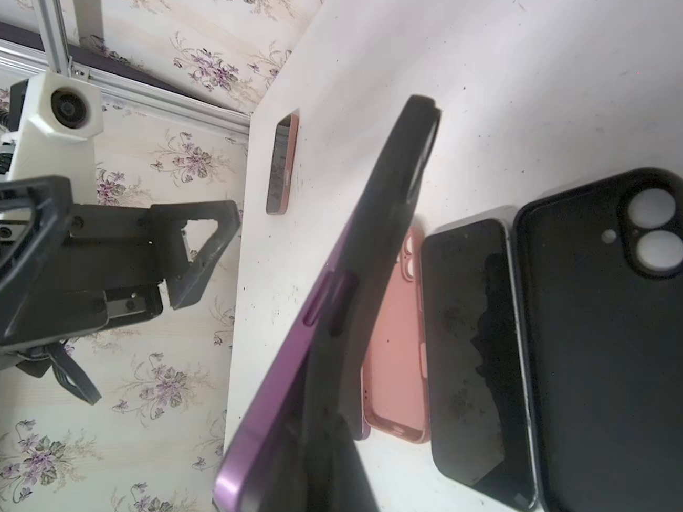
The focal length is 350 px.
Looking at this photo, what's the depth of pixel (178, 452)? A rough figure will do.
68 cm
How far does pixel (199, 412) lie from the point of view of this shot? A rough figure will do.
71 cm
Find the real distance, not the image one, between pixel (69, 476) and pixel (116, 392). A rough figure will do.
13 cm
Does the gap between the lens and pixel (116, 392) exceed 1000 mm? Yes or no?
No
